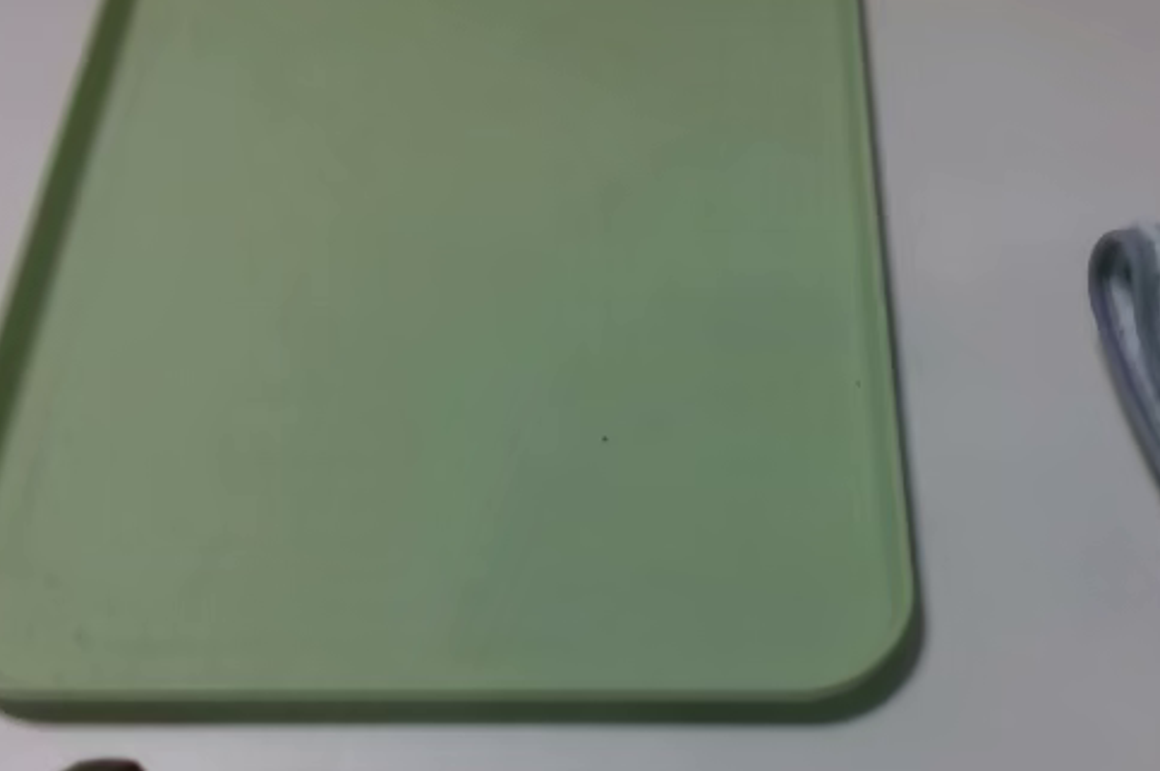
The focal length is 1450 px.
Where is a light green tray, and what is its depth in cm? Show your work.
Location: (442, 365)
Endpoints: (5, 311), (885, 311)
Size in pixels = 885 - 5 = 880 px
Actual size ~ 25.3 cm
Distance = focal length * actual size / size in pixels = 1450 * 25.3 / 880 = 41.7 cm
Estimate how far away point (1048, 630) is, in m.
0.382
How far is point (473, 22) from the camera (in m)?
0.501
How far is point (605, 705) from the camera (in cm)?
36.5
